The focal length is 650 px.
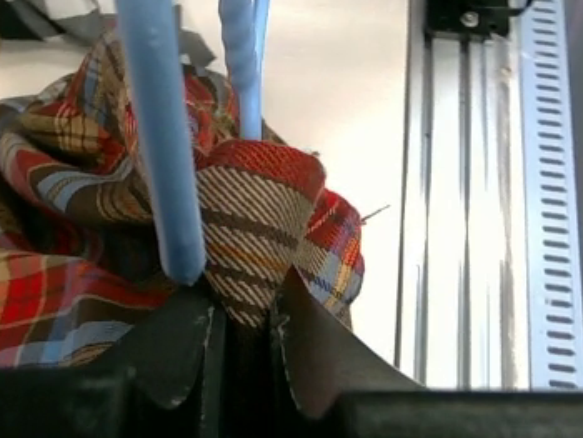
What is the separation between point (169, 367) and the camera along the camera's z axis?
0.08 m

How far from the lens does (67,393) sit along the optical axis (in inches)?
1.34

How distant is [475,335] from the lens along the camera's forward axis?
465mm

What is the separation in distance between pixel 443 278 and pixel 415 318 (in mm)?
36

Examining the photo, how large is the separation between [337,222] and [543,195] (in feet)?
1.26

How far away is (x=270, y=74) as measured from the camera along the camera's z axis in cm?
51.7

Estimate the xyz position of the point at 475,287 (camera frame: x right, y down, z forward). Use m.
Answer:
(0.129, 0.048, 0.476)

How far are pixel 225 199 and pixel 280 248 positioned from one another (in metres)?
0.01

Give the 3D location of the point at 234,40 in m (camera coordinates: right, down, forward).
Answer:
(-0.013, -0.041, 0.147)

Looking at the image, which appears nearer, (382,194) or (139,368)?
(139,368)

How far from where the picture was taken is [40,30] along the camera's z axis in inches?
18.84

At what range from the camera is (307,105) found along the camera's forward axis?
1.675 feet

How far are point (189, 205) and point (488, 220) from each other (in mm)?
430

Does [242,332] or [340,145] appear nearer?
[242,332]

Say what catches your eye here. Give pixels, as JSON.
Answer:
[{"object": "thin light-blue wire hanger", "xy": [140, 24]}]

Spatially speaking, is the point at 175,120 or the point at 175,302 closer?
the point at 175,120

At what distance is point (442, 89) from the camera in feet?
1.73

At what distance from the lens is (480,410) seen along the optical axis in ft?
0.11
